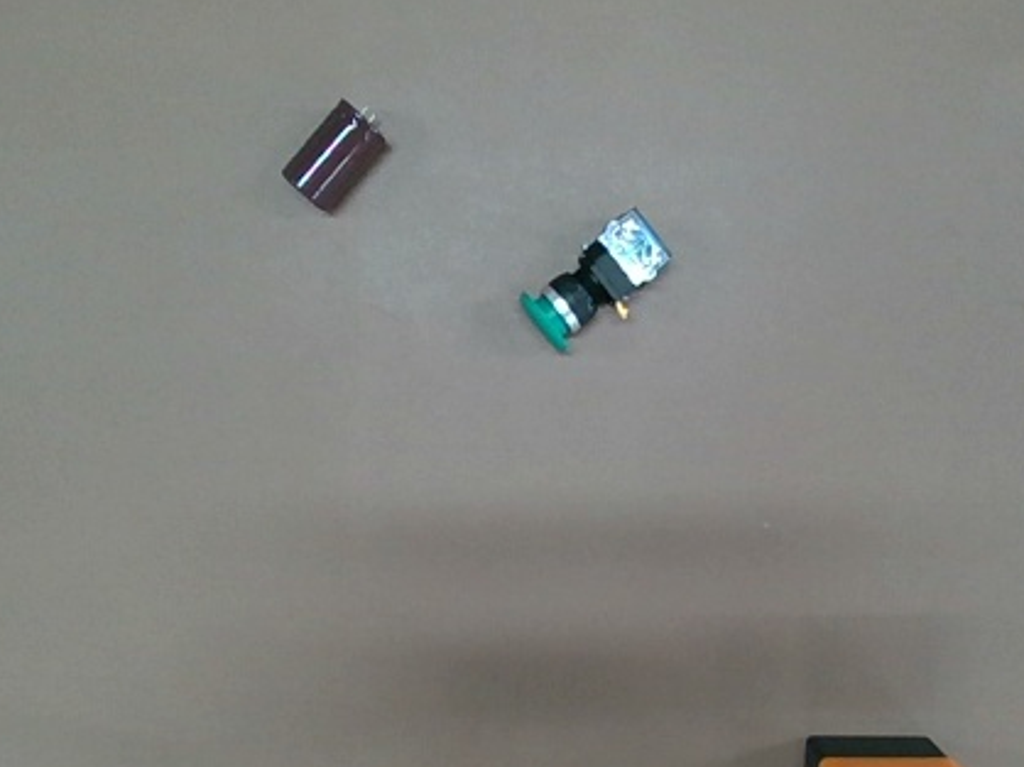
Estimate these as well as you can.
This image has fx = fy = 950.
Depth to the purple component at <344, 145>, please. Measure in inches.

Around 19.3 inches.

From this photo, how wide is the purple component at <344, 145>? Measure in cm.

Around 3.1 centimetres across.

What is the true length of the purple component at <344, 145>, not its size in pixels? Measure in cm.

I'd say 5.3 centimetres.

